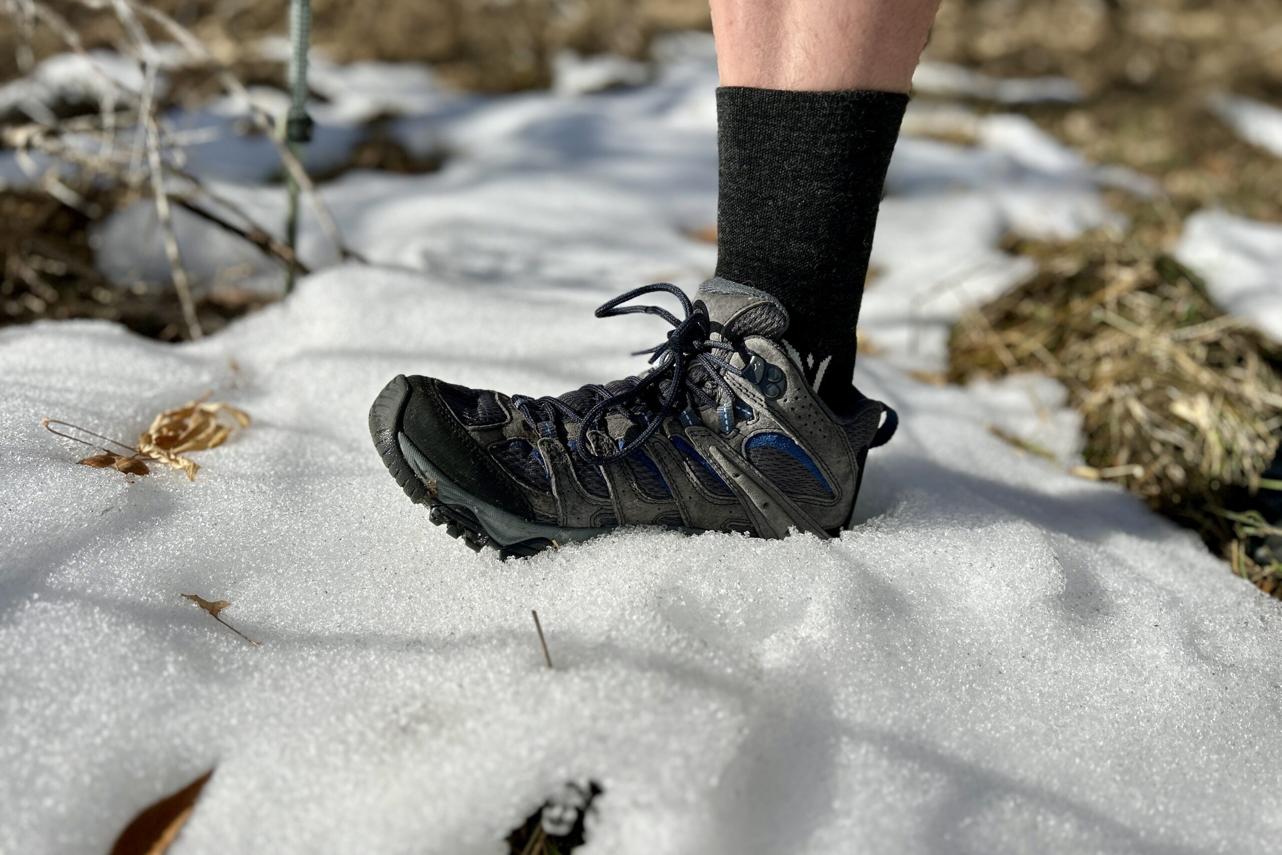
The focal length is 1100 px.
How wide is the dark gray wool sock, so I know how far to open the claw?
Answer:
about 9.4 cm
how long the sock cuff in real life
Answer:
about 10.7 cm
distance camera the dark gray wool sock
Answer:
about 63.3 cm
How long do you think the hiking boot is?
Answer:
about 30.3 cm
